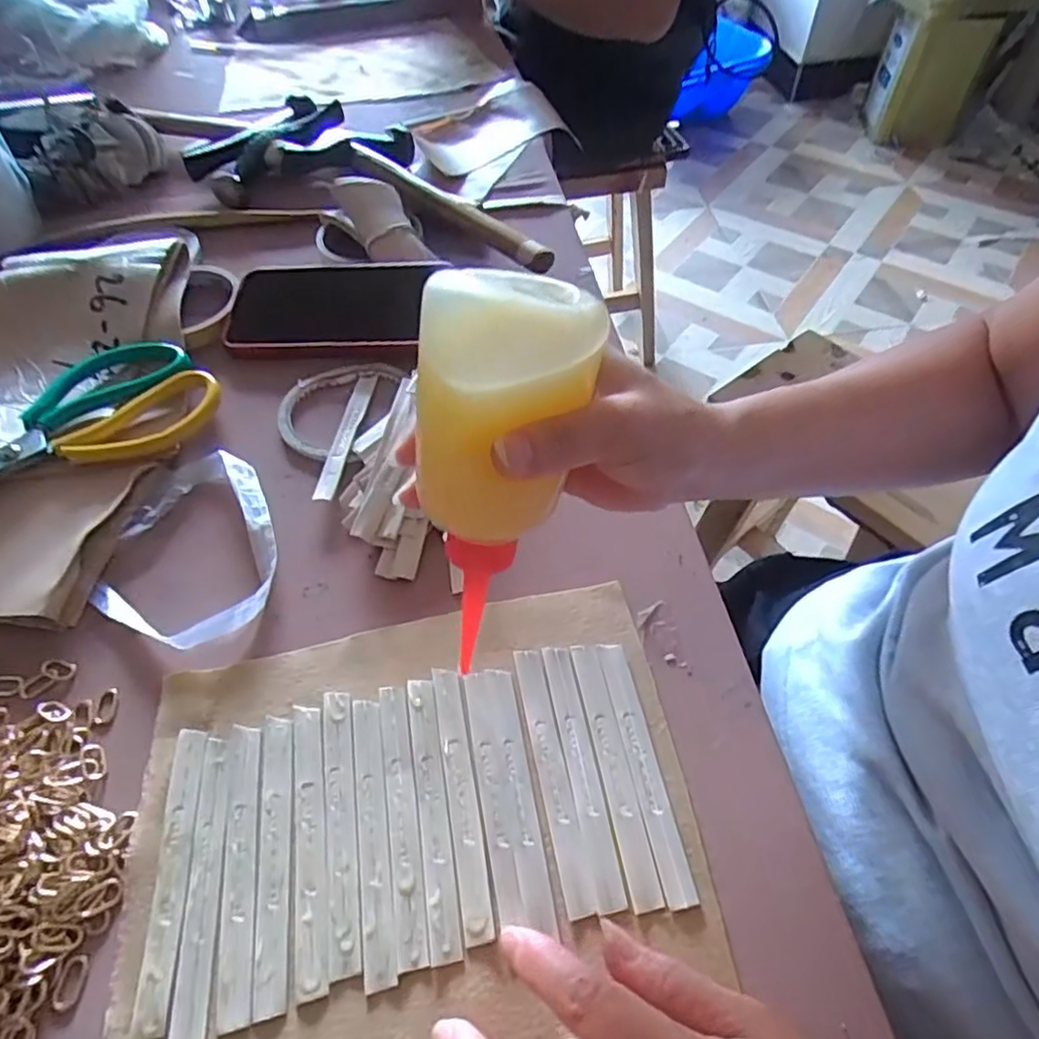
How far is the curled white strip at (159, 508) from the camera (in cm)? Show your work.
Opposite edges: (249, 464), (155, 641)
Real span ≈ 11.4 cm
Apparent span = √((249 - 155)² + (641 - 464)²) = 200 px
Focal length ≈ 650 px
Distance = focal length × real span / apparent span = 650 × 11.4 / 200 = 37.0 cm
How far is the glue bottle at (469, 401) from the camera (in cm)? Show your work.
Opposite edges: (489, 268), (468, 673)
Real span ≈ 15.7 cm
Apparent span = √((489 - 468)² + (673 - 268)²) = 406 px
Distance = focal length × real span / apparent span = 650 × 15.7 / 406 = 25.1 cm
